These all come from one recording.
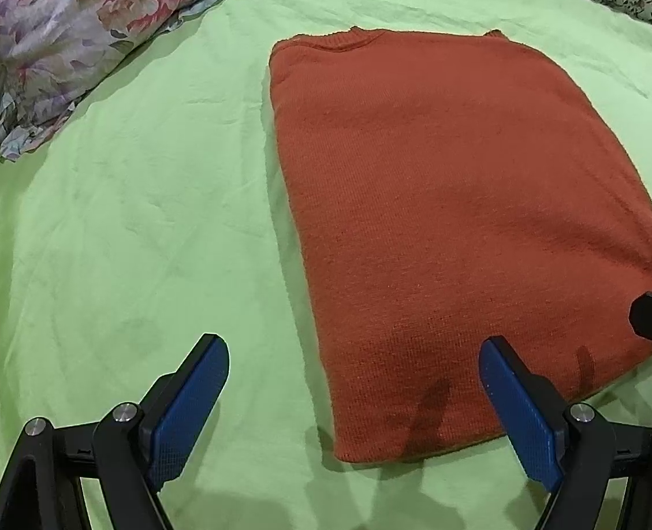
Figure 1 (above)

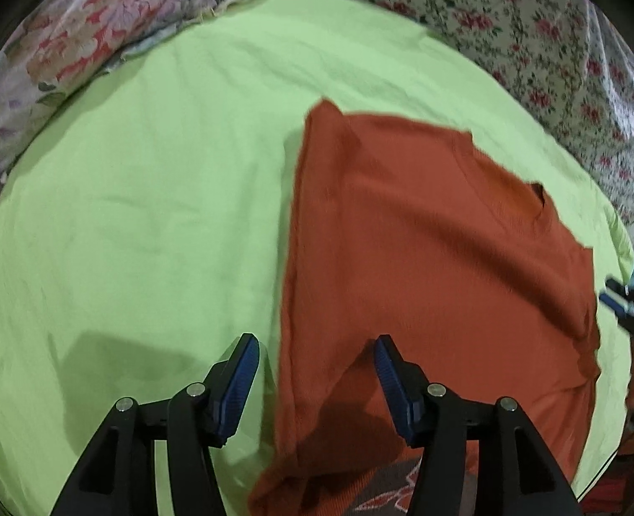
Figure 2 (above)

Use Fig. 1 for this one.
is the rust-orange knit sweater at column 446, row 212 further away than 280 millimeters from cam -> nope
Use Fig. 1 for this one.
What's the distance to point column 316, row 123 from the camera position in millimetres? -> 194
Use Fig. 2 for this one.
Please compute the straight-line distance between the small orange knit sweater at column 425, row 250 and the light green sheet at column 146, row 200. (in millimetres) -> 178
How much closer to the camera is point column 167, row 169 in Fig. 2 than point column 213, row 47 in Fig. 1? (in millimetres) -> 161
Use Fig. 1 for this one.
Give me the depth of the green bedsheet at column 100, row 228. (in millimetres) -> 214
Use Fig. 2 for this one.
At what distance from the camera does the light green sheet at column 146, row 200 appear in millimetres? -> 131
